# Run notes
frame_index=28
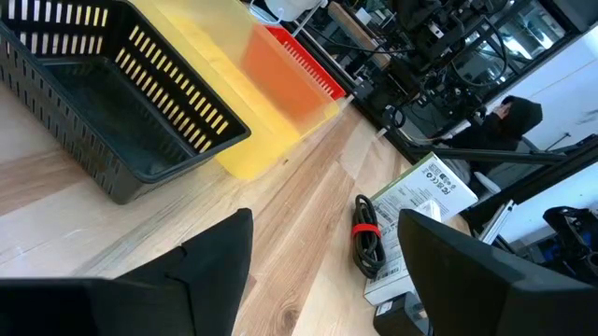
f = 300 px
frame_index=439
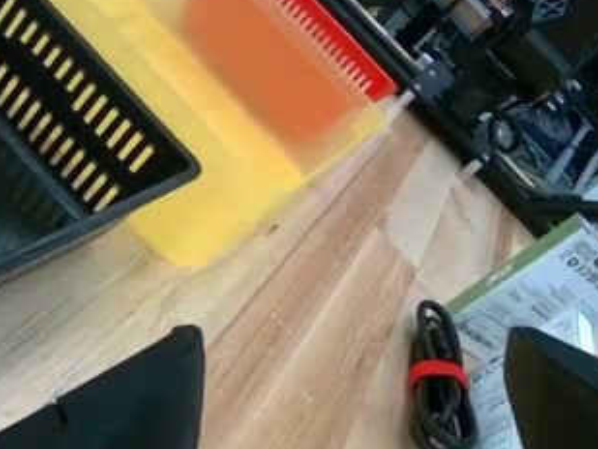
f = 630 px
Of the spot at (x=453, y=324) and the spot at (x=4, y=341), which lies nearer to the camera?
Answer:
spot at (x=4, y=341)
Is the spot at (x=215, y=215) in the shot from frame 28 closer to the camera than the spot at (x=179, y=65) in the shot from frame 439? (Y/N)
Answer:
Y.
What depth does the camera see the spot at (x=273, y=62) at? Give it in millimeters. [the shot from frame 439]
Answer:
423
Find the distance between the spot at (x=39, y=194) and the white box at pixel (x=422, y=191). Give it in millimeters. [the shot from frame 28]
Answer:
369
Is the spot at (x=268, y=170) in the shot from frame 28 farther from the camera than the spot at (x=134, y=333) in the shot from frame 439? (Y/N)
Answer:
Y.
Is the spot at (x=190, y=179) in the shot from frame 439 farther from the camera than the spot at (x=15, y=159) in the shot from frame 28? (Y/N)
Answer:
Y.
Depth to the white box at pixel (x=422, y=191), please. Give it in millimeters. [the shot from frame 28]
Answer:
381
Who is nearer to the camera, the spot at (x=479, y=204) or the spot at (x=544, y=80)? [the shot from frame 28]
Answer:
spot at (x=479, y=204)
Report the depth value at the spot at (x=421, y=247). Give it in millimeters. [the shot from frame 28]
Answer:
89
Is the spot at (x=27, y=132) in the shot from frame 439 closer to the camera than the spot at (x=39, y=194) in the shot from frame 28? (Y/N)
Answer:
N.
